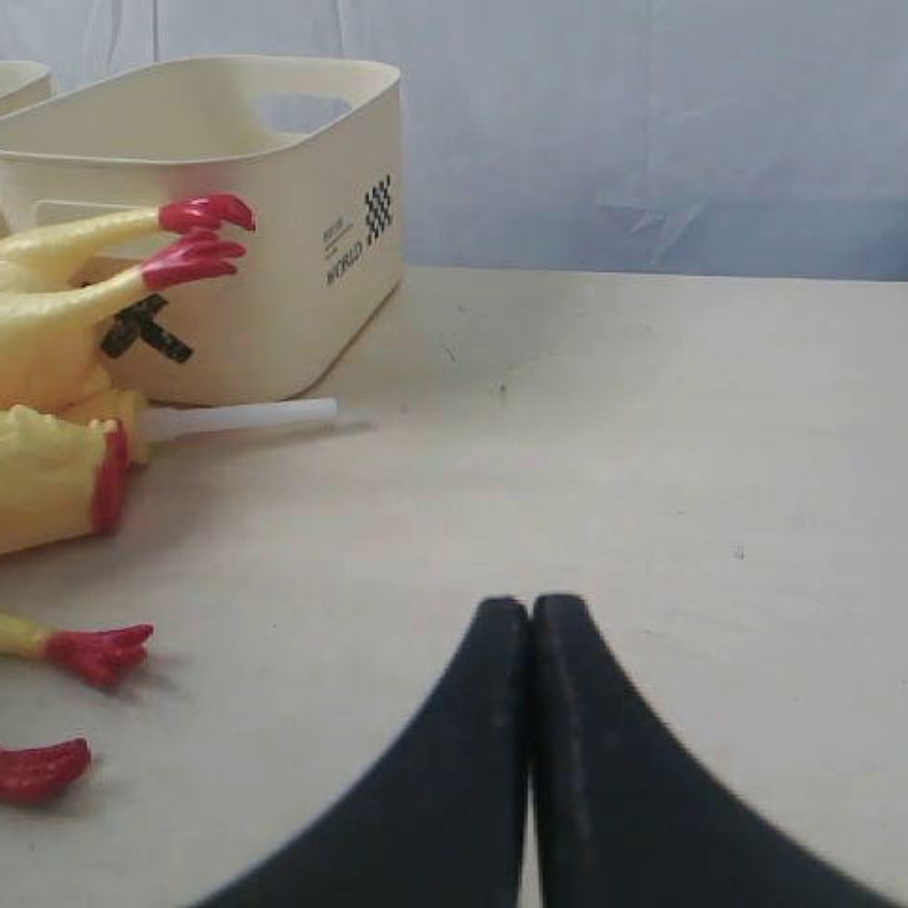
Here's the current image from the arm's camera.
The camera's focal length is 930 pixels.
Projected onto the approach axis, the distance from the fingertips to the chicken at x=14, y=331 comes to 11.8 in.
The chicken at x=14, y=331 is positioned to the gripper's left.
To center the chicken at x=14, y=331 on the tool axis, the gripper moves 8.7 in left and 1.5 in down.
